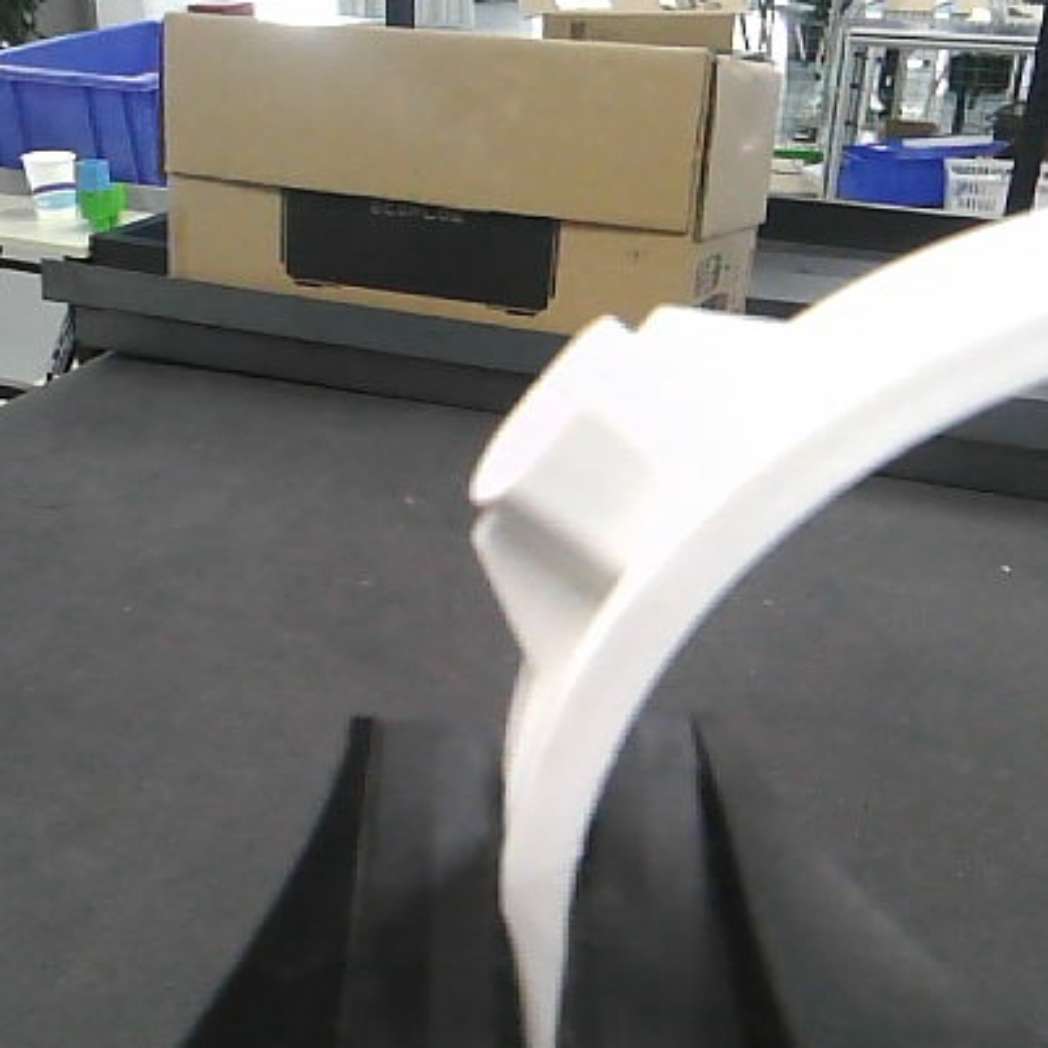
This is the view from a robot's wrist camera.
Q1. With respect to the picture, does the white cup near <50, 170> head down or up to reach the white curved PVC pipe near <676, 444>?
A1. down

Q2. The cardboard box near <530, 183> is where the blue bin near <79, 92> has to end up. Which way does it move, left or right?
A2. right

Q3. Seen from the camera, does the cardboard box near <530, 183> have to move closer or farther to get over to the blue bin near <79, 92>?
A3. farther

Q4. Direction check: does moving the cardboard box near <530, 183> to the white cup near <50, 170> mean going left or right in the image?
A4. left

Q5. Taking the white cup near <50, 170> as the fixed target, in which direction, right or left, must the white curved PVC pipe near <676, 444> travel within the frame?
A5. left

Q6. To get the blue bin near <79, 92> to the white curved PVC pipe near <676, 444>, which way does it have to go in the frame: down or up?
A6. down

